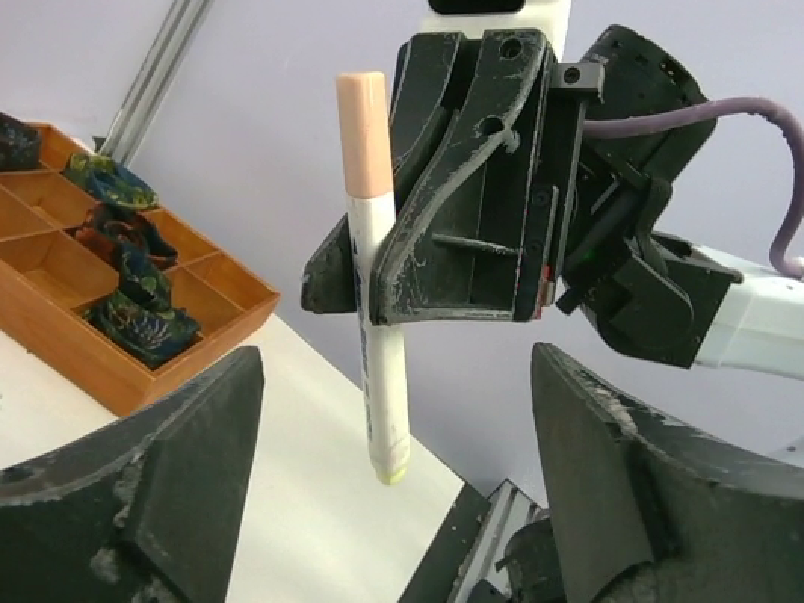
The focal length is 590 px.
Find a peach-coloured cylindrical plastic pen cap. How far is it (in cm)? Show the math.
Position in the image: (360, 92)
Opposite edges: (360, 73), (370, 198)
Size in pixels = sqrt((370 - 360)**2 + (198 - 73)**2) = 125 px
Real size ~ 3.0 cm
Distance = focal length * real size / size in pixels = 590 * 3.0 / 125 = 14.2 cm
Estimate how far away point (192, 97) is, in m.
0.84
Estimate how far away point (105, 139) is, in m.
0.87
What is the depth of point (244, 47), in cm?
80.4
